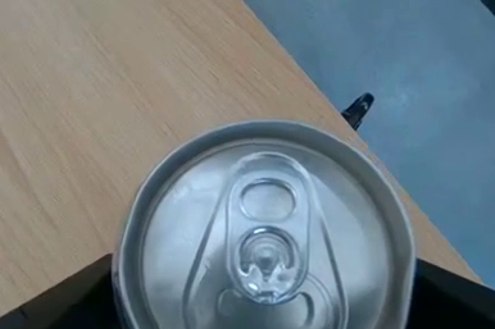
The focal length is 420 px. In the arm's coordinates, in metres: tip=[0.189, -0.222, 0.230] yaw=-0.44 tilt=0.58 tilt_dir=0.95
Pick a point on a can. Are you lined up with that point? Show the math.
Can: at (263, 266)
Spot straight below the gripper: (251, 276)
Gap right in the image ≈ -0.003 m
Gap up in the image ≈ 0.001 m
Image right, in the arm's axes = (cos(yaw), sin(yaw)) = (cos(-0.44), sin(-0.44)) = (0.905, -0.426)
Image up, in the arm's axes = (-sin(yaw), cos(yaw)) = (0.426, 0.905)
Move = gap right × image right + gap up × image up = -0.003 × (0.905, -0.426) + 0.001 × (0.426, 0.905) = (-0.002, 0.002) m
Goal = tip + move = (0.189, -0.222) + (-0.002, 0.002) = (0.187, -0.220) m
Length of the move = √((-0.002)² + 0.002²) = 0.003 m
Lined up (within 0.02 m)? 0.003 < 0.02, so yes
